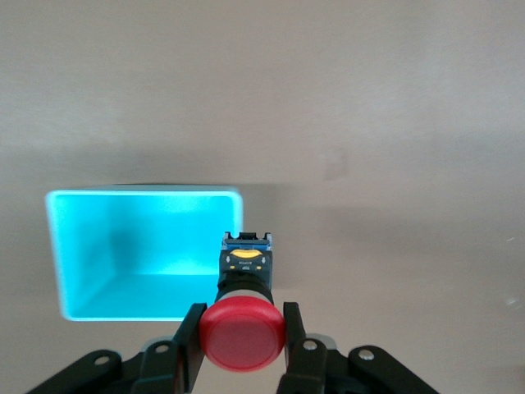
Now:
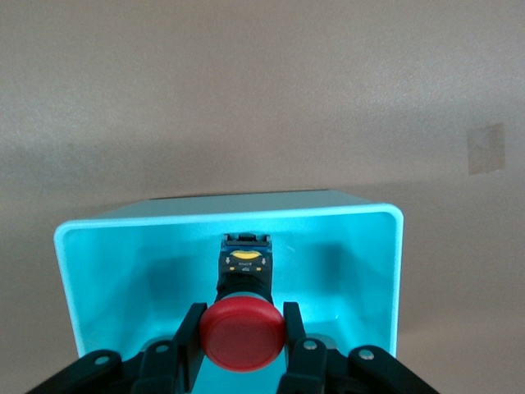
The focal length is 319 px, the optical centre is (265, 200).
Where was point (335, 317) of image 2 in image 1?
hidden
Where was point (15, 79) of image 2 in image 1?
[36, 105]
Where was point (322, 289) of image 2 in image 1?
hidden
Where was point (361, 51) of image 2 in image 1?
[251, 98]
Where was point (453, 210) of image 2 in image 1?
[315, 204]
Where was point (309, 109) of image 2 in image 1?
[217, 133]
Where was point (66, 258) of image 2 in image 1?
[56, 210]
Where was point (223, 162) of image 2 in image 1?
[162, 163]
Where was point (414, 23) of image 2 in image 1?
[285, 82]
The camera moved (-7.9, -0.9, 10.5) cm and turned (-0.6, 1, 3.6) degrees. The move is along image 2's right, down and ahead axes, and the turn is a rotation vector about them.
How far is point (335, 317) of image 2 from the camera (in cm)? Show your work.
Same point in image 1: hidden, so can't triangulate
Depth ≈ 21.5 cm
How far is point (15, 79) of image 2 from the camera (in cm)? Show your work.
Same point in image 1: (36, 105)
Lens distortion: small
Without the rotation = (36, 105) rotated by (0.6, -1, -3.6) degrees = (21, 115)
Shift in y = 115 - 79 = 36 px
Pixels from centre = 115 - 200 = -85 px
Depth = (focal length × move down - pixels from centre × move ahead) / shift = (319 × (-0.9) - (-85) × 10.5) / 36 = (-287.1 - (-892.5)) / 36 = 605.4 / 36 = 16.8 cm
